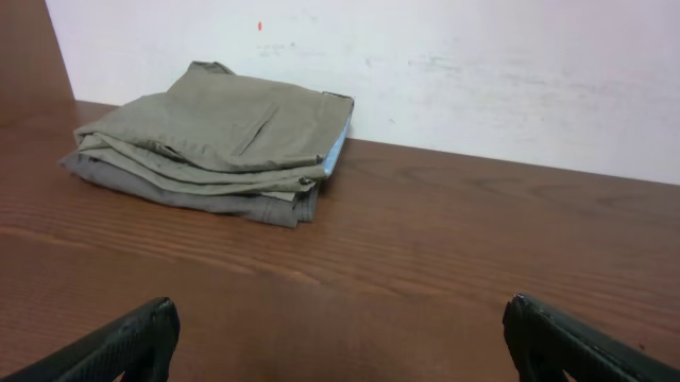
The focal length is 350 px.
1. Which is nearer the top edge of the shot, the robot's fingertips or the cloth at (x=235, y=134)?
The cloth at (x=235, y=134).
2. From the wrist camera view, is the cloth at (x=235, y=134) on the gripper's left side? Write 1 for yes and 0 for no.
1
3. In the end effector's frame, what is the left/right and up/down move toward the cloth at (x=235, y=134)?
Left: 141 mm and down: 59 mm.
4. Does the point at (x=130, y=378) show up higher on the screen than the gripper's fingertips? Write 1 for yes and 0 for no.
0.
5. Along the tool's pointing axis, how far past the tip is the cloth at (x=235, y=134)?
~369 mm.
